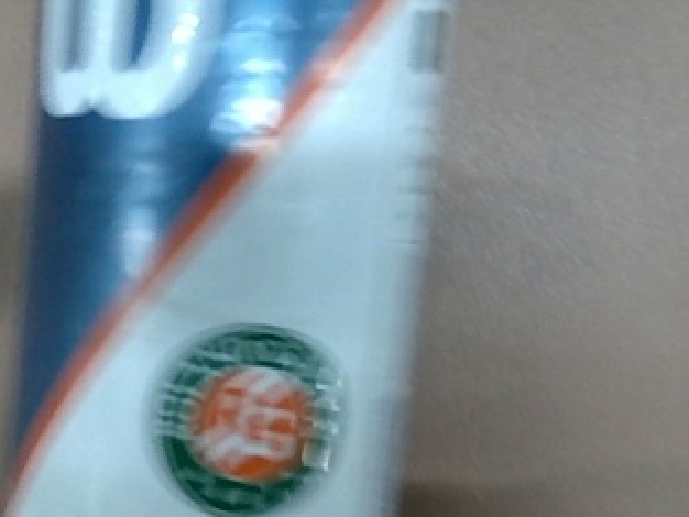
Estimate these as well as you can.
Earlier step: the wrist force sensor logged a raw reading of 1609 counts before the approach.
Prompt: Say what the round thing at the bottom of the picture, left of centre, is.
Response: It is a round logo with a green ring and an orange centre.

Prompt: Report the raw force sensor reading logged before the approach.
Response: 1609 counts

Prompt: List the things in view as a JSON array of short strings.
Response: ["blue and white packaged item with an orange stripe and a round green and orange logo", "plain brownish-grey surface"]

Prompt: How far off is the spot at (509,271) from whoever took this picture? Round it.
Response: 0.19 meters.

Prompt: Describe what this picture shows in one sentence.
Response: A blurry close-up shows a shiny blue and white package with a curved orange stripe and a round green and orange logo, against a plain brownish-grey surface.

